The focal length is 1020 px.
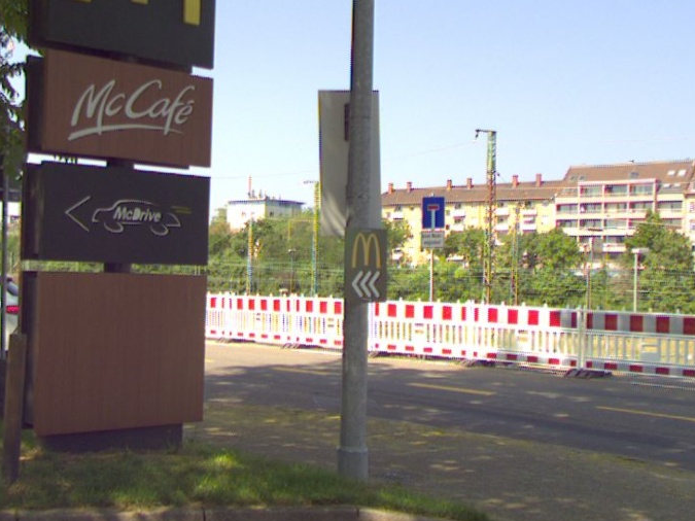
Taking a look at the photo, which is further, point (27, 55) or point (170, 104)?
point (170, 104)

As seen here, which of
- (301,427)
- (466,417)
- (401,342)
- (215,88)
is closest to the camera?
(215,88)

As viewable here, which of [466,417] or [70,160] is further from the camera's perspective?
[466,417]

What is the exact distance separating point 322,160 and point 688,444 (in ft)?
18.7

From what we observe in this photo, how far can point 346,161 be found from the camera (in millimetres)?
7354

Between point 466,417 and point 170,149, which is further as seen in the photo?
point 466,417

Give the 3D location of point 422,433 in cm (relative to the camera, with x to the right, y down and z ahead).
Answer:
(70, 163, 1022)

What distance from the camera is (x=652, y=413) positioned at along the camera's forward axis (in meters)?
12.9

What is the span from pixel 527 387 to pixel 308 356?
209 inches

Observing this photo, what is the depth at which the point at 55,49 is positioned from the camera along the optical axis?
22.1 feet

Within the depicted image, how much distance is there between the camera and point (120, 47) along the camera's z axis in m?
7.15

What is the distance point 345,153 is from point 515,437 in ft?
14.0

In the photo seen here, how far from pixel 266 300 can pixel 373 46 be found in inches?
588

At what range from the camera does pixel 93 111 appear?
6.99 metres

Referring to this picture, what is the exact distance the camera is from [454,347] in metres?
18.7

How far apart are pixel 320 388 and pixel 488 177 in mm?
50935

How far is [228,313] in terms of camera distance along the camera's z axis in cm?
2282

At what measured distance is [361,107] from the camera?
7149 mm

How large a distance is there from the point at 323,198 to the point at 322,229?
0.22m

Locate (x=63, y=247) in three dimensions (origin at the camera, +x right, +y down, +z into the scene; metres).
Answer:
(-1.94, -0.09, 6.79)

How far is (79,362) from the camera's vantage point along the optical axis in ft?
22.7

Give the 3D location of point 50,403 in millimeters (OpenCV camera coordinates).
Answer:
(-2010, 934, 6721)

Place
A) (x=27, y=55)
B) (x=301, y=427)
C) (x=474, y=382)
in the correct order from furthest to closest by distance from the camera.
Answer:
(x=474, y=382), (x=301, y=427), (x=27, y=55)
